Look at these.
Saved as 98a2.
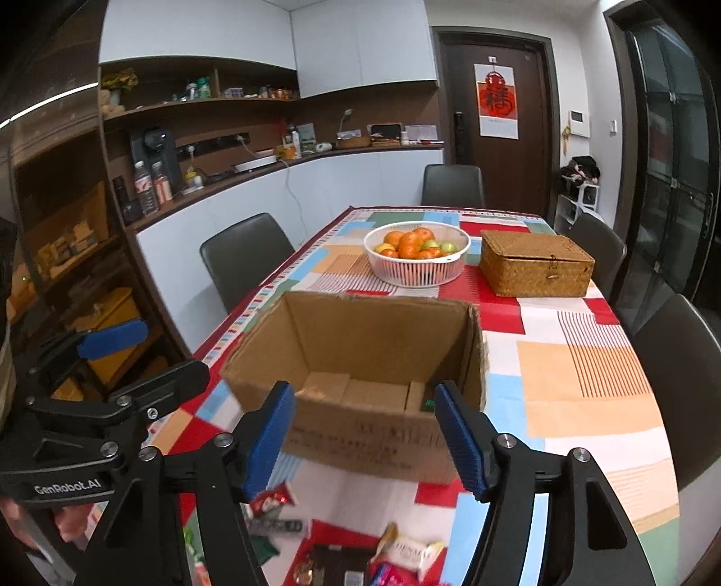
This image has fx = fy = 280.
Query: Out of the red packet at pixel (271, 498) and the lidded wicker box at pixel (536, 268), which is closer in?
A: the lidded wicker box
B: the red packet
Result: B
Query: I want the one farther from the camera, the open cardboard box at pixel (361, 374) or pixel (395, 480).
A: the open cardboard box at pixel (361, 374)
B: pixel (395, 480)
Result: A
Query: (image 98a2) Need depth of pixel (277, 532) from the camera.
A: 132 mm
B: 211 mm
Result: B
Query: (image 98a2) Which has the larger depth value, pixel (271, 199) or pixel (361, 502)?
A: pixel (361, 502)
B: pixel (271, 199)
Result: B
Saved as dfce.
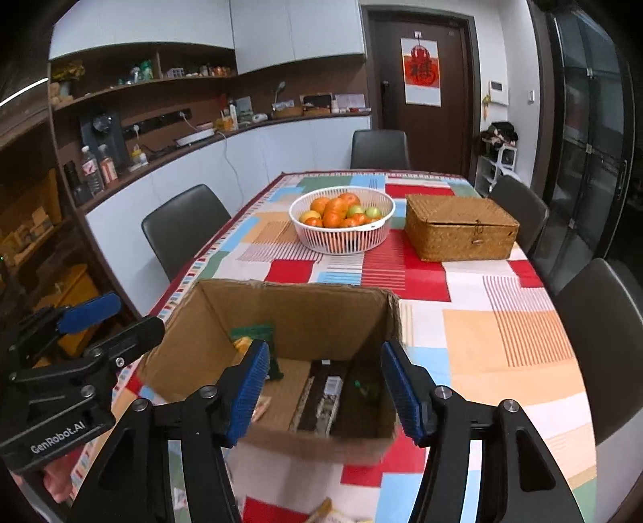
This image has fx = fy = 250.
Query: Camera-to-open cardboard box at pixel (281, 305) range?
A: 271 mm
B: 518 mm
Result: A
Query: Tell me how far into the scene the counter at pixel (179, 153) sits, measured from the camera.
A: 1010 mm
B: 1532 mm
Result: A
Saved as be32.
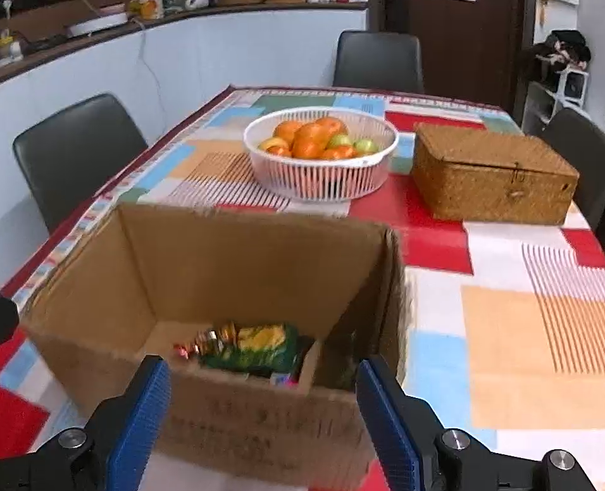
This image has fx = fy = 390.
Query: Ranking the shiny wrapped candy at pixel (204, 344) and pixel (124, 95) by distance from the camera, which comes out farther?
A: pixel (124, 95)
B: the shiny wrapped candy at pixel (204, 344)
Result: A
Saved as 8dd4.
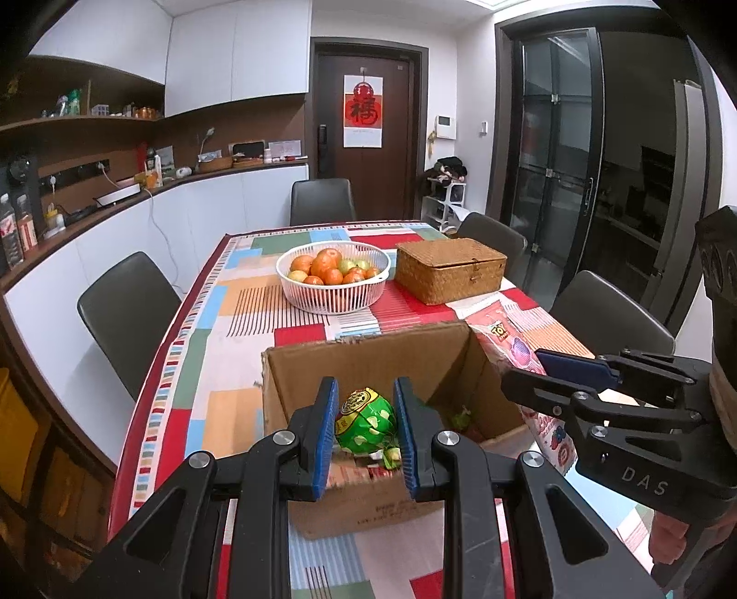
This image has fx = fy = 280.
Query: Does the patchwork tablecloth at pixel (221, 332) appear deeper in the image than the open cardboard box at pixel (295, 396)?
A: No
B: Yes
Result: B
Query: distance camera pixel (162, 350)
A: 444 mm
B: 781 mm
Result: A
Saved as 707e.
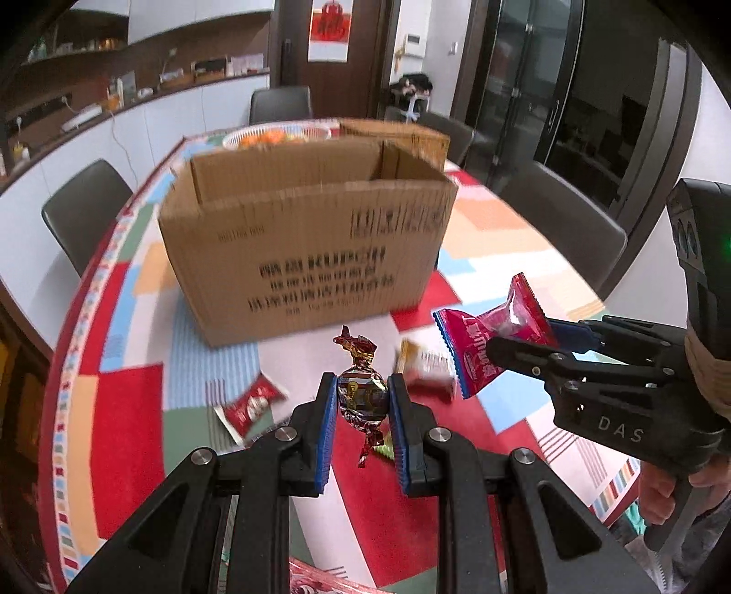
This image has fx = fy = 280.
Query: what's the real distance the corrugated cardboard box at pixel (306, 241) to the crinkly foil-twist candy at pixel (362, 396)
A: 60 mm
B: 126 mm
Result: B
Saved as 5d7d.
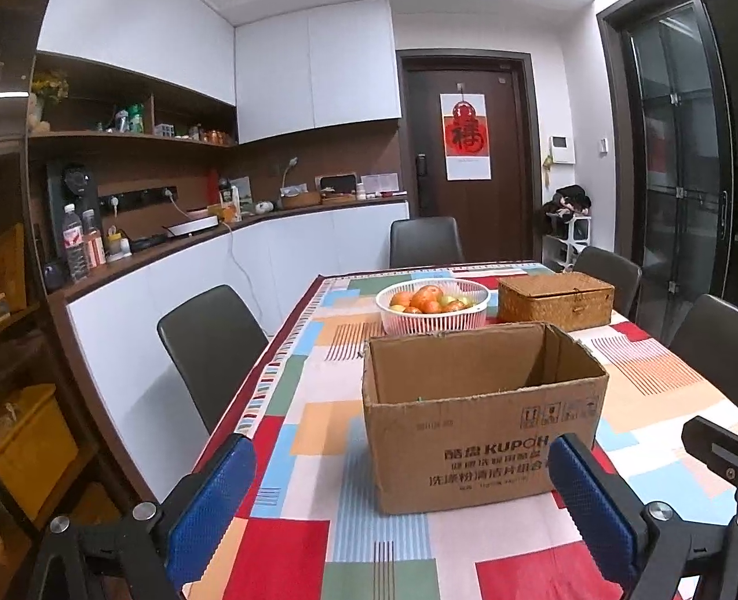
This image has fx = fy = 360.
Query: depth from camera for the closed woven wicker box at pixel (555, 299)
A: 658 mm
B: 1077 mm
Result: A
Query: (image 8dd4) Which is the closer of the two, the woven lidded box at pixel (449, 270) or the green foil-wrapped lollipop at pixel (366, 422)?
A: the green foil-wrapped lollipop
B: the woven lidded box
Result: A
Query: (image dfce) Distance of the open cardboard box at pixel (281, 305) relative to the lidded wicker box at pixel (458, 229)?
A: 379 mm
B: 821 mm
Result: A
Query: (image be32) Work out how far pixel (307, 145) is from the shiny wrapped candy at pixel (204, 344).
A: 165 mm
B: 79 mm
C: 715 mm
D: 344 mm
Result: D
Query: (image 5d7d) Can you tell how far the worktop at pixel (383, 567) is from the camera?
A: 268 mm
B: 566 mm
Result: A
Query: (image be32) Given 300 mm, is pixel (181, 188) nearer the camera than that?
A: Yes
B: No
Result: B
